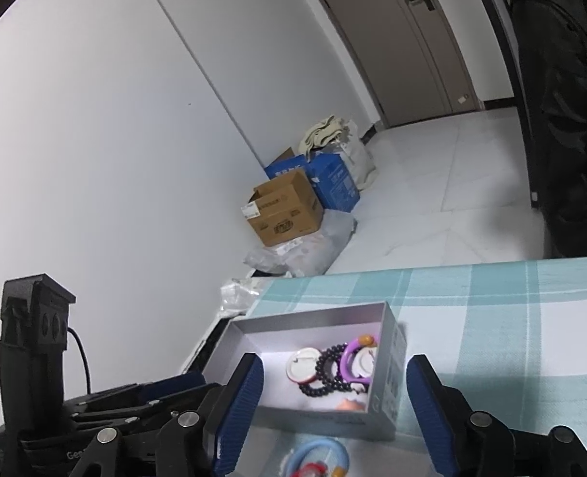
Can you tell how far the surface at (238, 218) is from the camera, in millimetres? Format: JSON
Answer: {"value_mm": 1293}
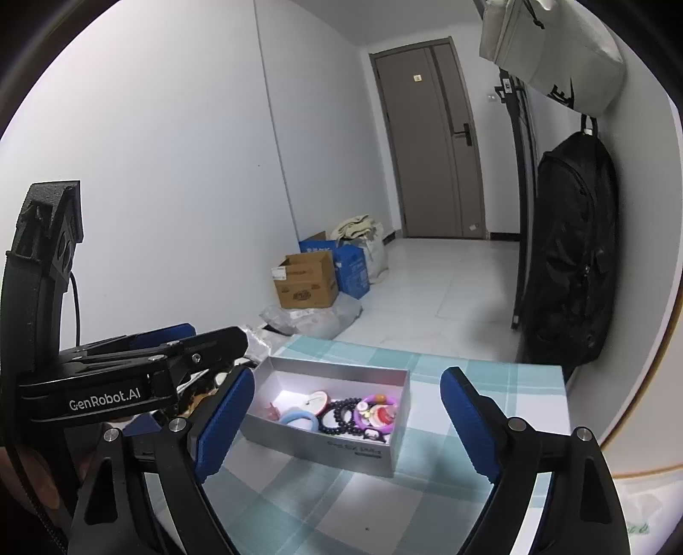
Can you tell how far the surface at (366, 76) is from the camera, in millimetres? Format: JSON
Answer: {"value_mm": 1902}
